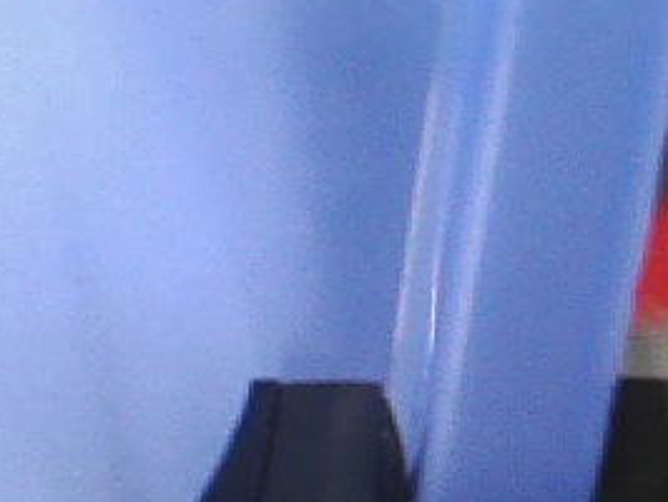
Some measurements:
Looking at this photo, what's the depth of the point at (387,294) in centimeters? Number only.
17.5
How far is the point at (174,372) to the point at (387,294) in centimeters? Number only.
3.1
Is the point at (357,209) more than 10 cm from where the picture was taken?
yes
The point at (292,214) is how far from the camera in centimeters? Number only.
16.7
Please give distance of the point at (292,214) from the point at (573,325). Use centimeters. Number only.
8.0
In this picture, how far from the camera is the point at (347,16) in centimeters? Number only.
16.4
